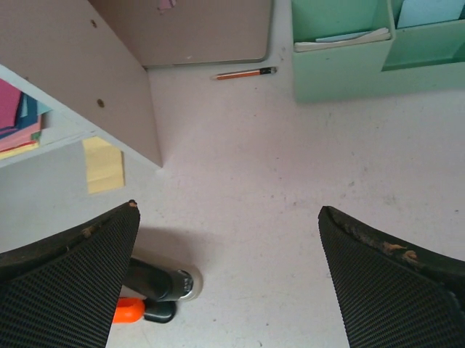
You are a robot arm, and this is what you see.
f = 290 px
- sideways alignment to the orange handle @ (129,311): Left by 10 centimetres.
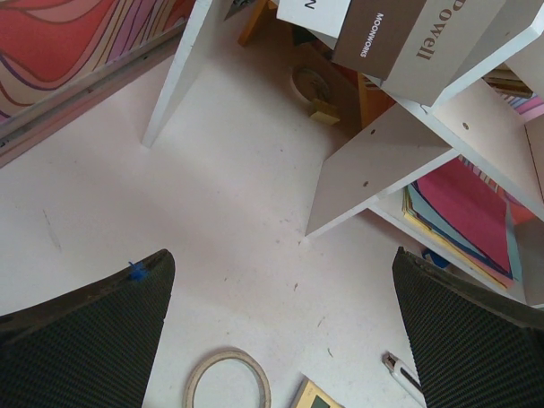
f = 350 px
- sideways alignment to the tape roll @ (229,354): Left by 6 centimetres.
